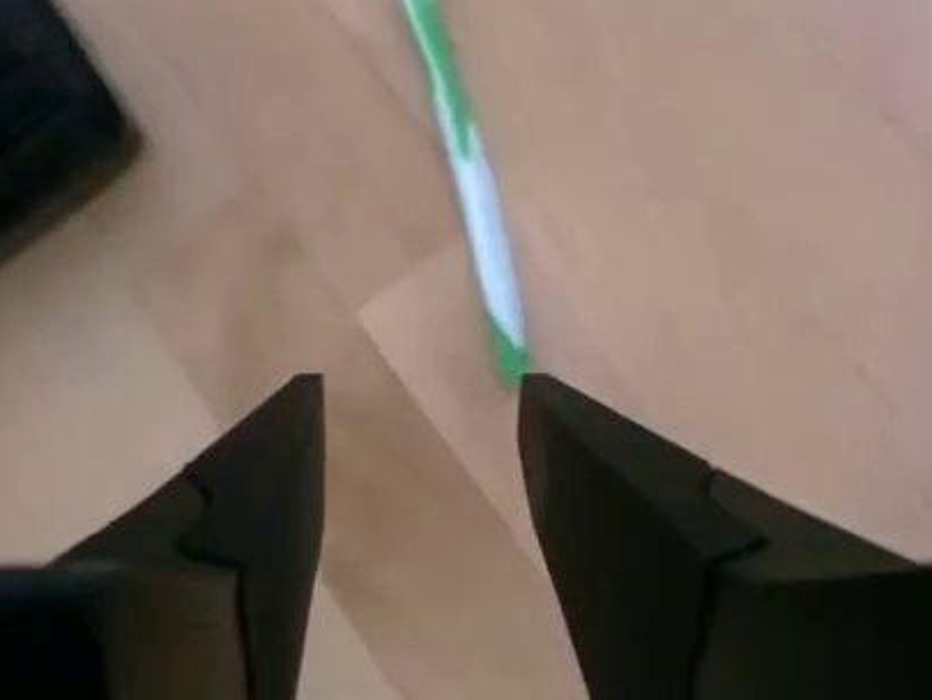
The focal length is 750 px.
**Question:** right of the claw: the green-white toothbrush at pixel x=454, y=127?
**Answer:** yes

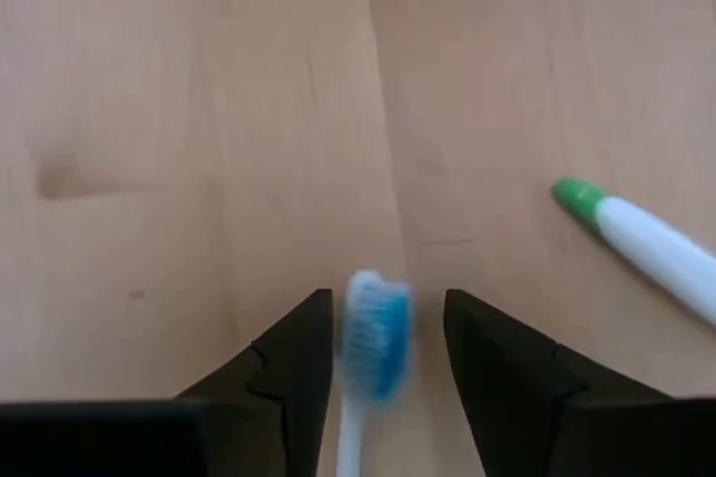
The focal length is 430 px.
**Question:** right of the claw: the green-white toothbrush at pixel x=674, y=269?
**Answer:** yes

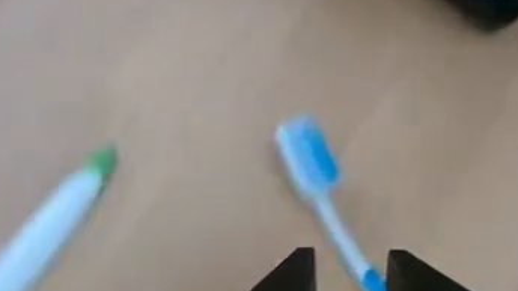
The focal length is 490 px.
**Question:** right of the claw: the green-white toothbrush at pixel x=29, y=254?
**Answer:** no

